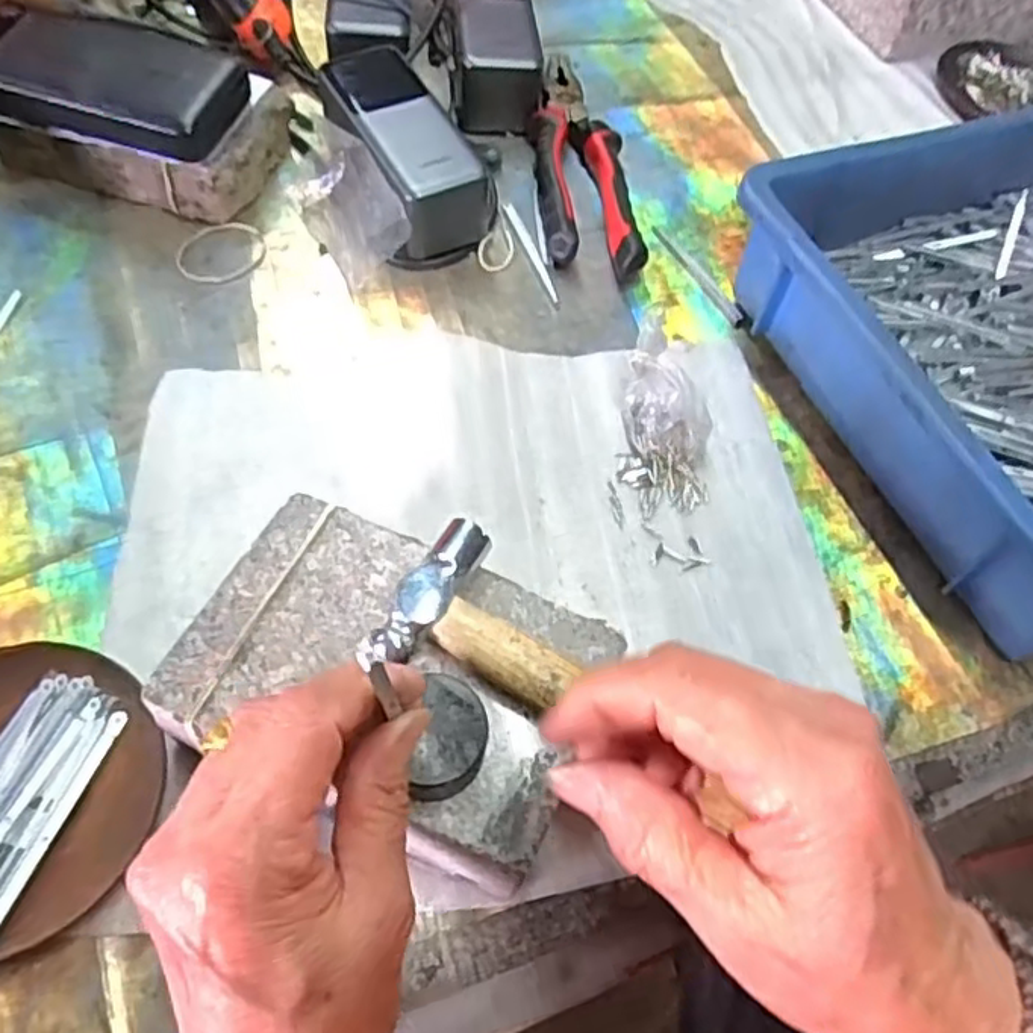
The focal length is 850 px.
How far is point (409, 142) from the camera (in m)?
0.492
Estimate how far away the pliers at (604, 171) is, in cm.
55.7
